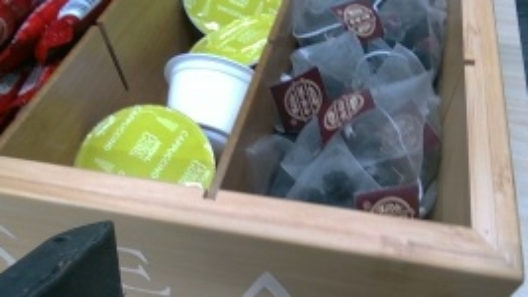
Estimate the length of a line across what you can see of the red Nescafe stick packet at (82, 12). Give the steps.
Actual size ~ 1.2 cm
Endpoints: (69, 0), (93, 21)
Apparent size = sqrt((93 - 69)**2 + (21 - 0)**2) = 32 px
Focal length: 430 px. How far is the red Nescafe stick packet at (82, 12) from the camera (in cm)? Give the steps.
Depth = focal length * actual size / apparent size = 430 * 1.2 / 32 = 16.1 cm
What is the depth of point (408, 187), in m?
0.132
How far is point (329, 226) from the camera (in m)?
0.108
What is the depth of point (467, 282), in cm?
10.6
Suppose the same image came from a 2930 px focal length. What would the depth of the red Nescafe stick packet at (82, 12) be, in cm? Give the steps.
Depth = focal length * actual size / apparent size = 2930 * 1.2 / 32 = 109.9 cm
